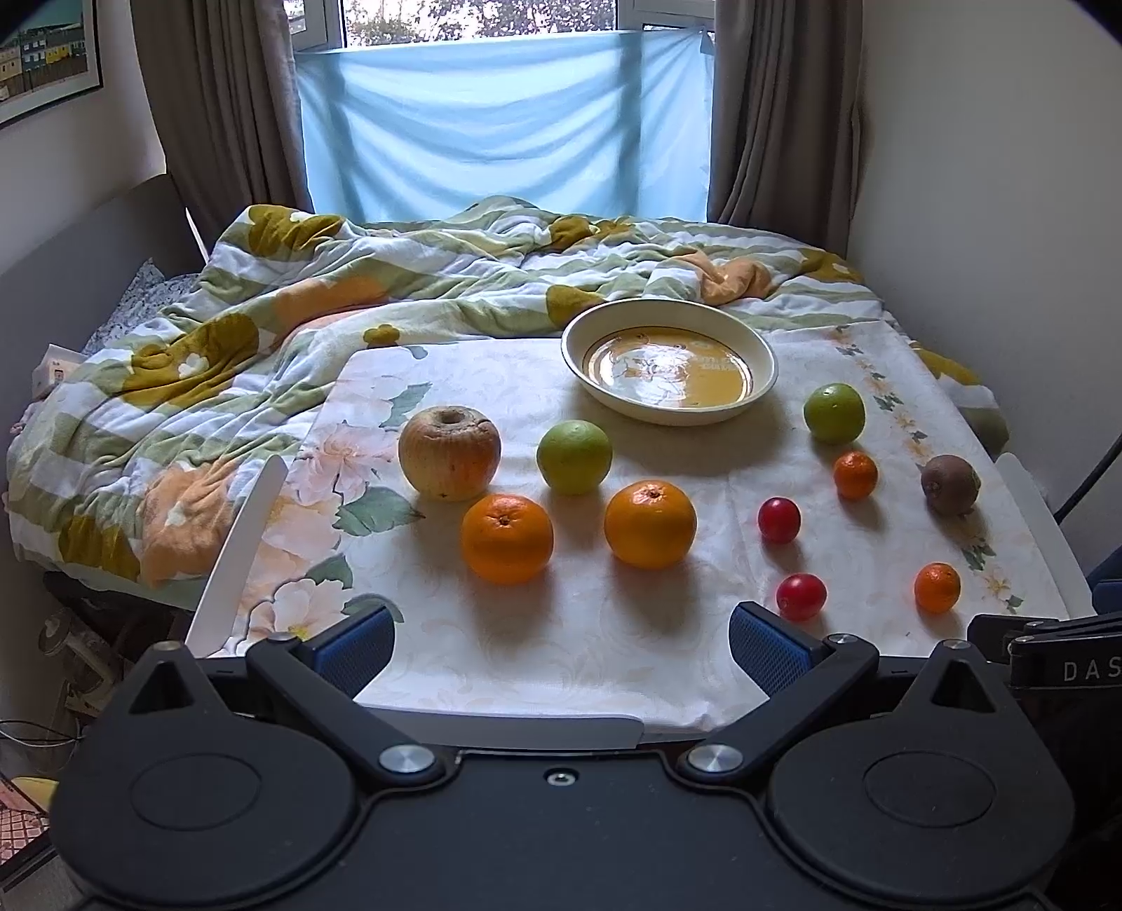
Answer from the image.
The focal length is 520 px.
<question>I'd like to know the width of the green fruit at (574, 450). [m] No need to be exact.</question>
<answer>0.05</answer>
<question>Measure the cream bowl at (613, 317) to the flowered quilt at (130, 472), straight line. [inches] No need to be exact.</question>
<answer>32</answer>
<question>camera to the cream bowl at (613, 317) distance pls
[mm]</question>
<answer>508</answer>
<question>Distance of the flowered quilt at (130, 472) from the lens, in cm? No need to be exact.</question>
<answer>66</answer>
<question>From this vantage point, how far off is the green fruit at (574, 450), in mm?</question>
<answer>345</answer>
